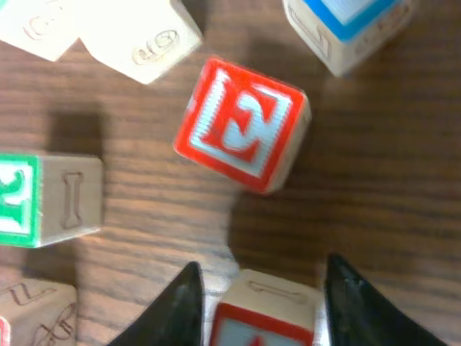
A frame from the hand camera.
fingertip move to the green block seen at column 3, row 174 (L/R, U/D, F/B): left by 8.3 centimeters / up by 2.8 centimeters / forward by 2.0 centimeters
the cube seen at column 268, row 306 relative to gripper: right by 0.4 centimeters / down by 0.1 centimeters / back by 0.7 centimeters
